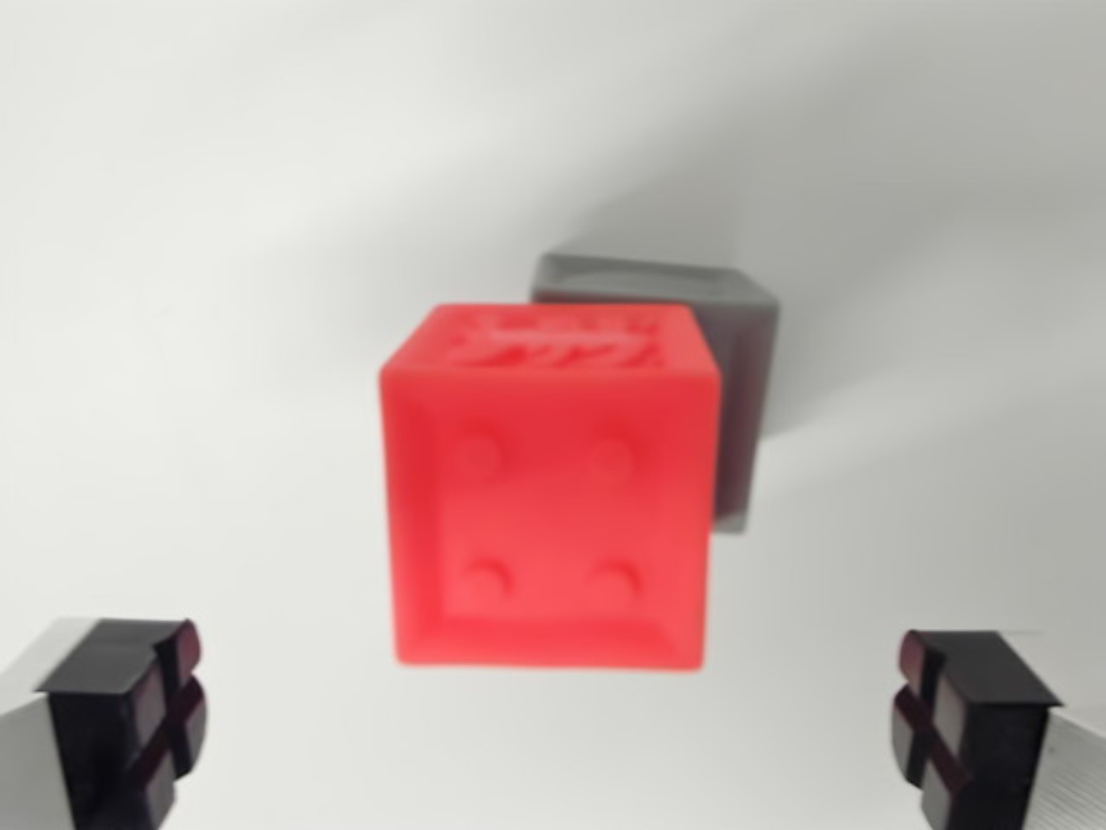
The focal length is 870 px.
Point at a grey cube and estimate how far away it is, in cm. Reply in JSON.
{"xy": [735, 310], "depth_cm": 18.4}
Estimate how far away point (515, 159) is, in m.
0.226
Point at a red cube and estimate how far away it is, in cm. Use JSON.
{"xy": [550, 431], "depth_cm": 13.8}
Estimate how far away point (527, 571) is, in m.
0.145
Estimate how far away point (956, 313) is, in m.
0.237
